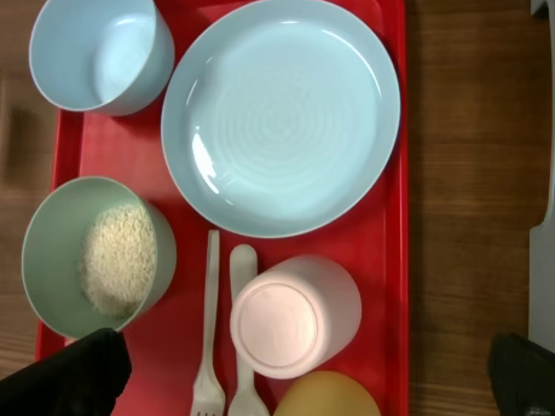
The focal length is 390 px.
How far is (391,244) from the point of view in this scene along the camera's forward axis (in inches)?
10.69

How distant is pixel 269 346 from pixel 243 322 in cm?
1.9

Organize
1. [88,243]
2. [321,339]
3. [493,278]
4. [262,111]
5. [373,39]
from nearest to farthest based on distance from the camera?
[321,339]
[493,278]
[373,39]
[262,111]
[88,243]

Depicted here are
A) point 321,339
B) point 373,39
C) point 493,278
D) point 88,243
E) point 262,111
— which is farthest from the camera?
point 88,243

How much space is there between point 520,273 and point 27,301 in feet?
1.346

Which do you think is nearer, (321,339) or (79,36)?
(321,339)

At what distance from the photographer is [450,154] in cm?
27.4

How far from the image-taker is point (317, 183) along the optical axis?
0.296 metres

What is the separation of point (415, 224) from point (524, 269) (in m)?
0.077

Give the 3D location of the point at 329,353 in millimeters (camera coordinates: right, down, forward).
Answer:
(29, 81, 216)

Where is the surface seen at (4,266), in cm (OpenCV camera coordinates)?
(-25.3, 5.5, 38.4)

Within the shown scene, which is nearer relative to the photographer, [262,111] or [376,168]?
[376,168]

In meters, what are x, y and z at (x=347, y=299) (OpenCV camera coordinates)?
(0.045, 0.059, 0.249)

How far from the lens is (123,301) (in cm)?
32.4

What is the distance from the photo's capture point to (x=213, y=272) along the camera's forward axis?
31.0cm

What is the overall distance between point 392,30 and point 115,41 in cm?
24.7

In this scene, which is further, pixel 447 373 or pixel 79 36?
pixel 79 36

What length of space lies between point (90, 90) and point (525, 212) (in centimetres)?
37.0

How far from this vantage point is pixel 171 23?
0.354 meters

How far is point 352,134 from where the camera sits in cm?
29.1

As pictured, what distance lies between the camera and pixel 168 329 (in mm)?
323

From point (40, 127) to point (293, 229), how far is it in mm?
274

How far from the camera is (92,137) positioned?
0.367 m
